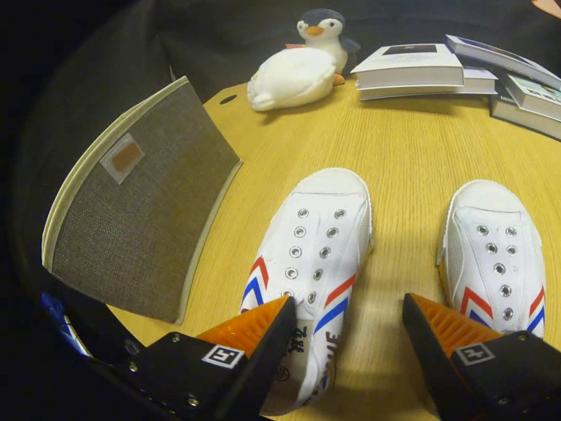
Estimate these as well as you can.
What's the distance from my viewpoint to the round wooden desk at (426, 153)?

21.5 centimetres

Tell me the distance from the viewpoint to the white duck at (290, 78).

32.2 centimetres

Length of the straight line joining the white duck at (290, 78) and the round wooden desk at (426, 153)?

25.9 centimetres

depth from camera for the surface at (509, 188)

14.4 centimetres

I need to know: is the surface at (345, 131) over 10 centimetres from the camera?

Yes

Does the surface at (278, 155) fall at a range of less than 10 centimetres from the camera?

No

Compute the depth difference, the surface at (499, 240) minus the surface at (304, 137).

-22.4 centimetres

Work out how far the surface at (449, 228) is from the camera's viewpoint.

13.0 centimetres

